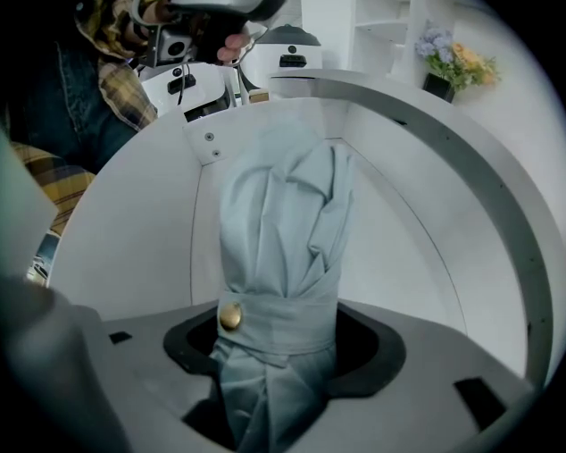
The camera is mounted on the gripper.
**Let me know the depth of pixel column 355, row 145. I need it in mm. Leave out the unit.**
218

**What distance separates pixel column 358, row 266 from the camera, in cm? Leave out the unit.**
12.1

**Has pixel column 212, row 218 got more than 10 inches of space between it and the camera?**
No

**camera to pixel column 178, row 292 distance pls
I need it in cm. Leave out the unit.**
10.1

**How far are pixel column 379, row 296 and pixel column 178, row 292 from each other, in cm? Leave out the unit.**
19.2

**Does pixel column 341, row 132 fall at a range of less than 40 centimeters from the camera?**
Yes

